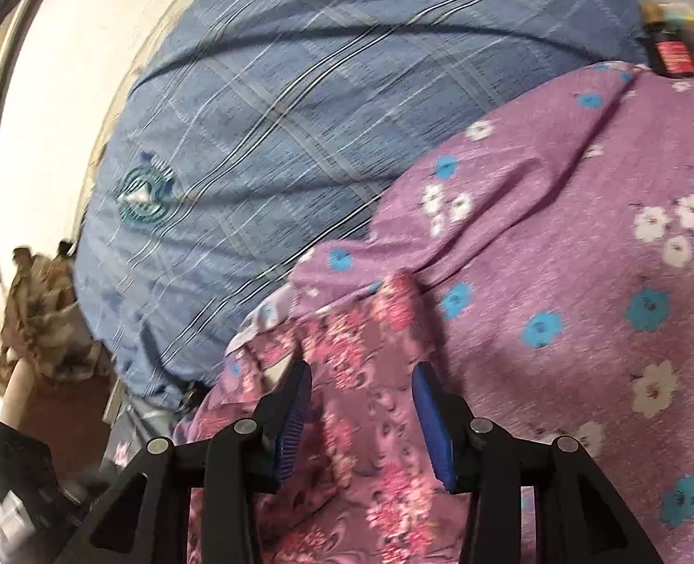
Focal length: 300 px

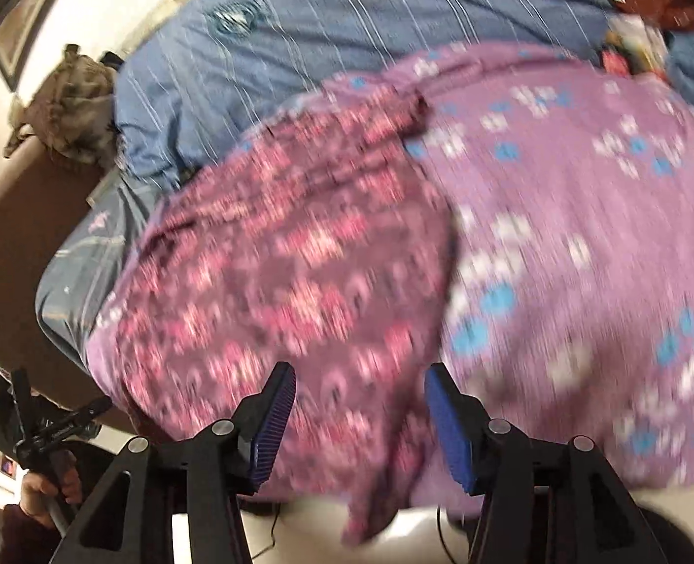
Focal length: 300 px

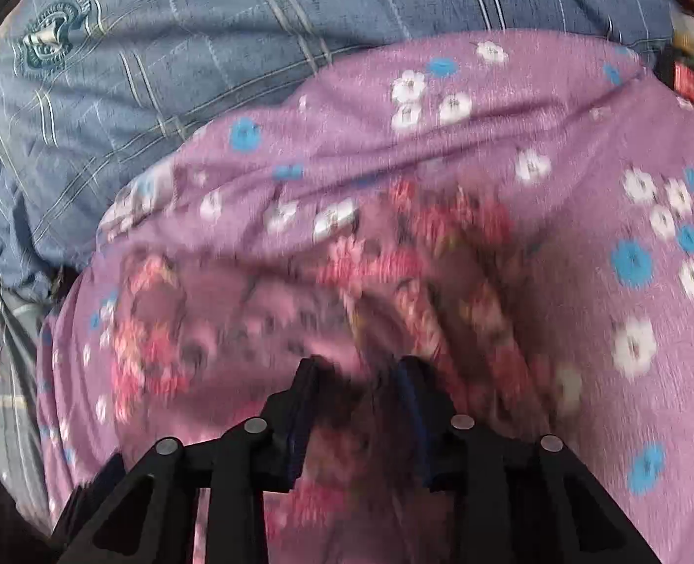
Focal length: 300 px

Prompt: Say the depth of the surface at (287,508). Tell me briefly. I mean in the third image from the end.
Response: Roughly 19.1 centimetres.

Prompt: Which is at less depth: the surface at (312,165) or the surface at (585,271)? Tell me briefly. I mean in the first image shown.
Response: The surface at (585,271) is nearer.

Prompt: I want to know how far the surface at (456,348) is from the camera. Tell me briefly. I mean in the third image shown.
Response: About 8.7 centimetres from the camera.

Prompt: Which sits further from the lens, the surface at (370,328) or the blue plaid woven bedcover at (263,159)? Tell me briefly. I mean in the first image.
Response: The farther one is the blue plaid woven bedcover at (263,159).

